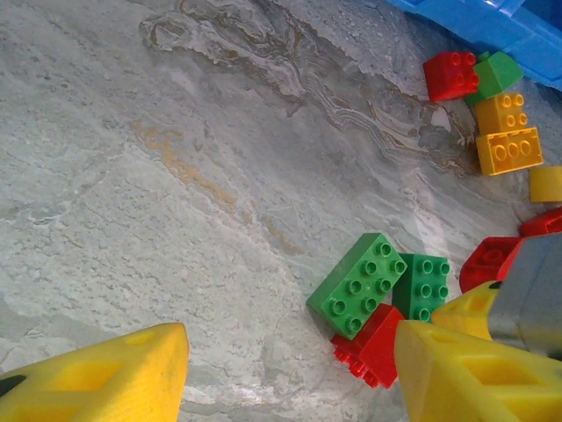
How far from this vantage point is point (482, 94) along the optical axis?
27.5 cm

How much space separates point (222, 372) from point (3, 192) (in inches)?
5.77

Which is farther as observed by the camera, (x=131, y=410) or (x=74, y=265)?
(x=74, y=265)

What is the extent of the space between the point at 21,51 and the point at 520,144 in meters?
0.35

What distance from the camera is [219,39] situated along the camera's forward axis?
211 mm

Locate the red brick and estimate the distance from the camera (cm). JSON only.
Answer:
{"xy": [378, 345], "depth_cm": 20.3}

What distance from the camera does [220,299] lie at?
0.20m

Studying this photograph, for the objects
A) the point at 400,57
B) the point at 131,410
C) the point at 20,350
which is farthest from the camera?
the point at 400,57

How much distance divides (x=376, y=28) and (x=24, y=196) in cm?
25.3

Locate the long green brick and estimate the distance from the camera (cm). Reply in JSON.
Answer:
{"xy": [358, 283], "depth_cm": 21.1}

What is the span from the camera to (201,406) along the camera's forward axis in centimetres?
19.3

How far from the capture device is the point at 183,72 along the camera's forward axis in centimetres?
20.1

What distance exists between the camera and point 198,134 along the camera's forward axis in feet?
0.66

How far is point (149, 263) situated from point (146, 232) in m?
0.02

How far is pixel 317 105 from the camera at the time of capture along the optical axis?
234mm

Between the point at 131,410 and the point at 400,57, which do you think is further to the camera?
the point at 400,57

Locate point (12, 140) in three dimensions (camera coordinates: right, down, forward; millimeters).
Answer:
(-134, -35, 167)

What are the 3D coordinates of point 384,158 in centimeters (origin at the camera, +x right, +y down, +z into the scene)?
(7.3, -3.9, 25.3)

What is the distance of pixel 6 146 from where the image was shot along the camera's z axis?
16.6cm
